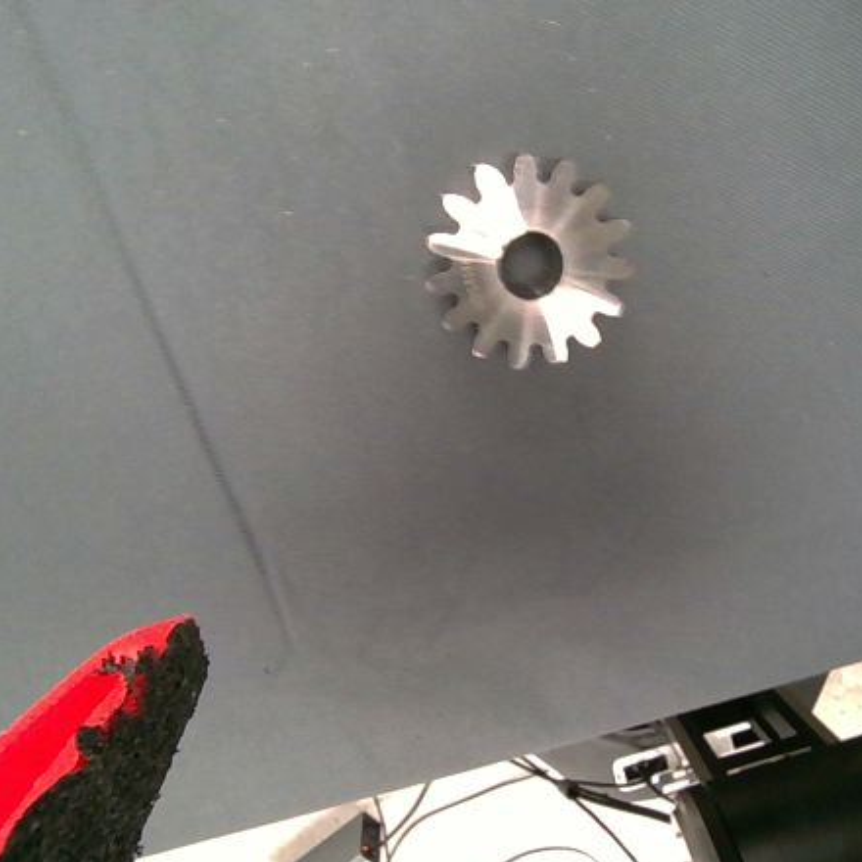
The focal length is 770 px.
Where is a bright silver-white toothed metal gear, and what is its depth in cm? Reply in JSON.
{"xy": [529, 224], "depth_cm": 18.6}
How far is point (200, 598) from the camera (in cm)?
24.8
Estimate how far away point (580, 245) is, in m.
0.19
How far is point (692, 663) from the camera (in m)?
0.28
